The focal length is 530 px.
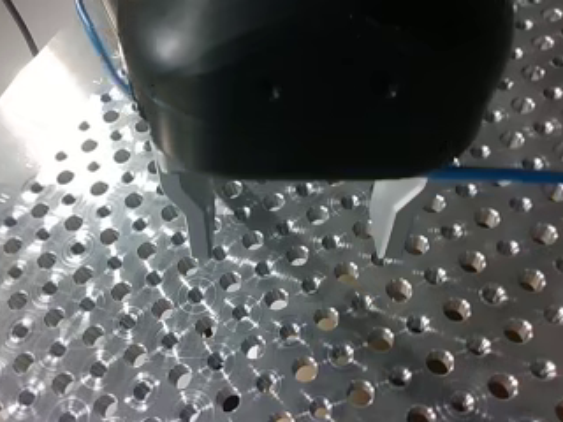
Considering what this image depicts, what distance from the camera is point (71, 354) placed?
0.191 metres

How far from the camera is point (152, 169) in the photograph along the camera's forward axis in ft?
0.768

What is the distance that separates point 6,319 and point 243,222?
10.0 cm

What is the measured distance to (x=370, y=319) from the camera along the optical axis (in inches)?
7.22

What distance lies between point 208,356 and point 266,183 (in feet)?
0.243

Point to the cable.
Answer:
(526, 176)

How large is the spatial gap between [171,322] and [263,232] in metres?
0.049

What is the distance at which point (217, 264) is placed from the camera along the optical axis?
0.203 meters

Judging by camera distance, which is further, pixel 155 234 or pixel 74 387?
pixel 155 234

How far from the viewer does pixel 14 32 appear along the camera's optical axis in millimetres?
321

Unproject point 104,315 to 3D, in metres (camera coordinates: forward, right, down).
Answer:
(0.197, -0.067, 0.039)

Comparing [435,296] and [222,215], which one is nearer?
[435,296]

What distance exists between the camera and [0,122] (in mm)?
265

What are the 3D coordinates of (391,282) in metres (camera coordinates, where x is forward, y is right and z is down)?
(0.190, 0.039, 0.025)

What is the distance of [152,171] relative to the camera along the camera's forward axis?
23.3 centimetres

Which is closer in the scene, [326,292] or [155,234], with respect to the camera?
[326,292]

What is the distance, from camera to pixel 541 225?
0.195 meters

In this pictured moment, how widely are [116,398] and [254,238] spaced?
0.249ft
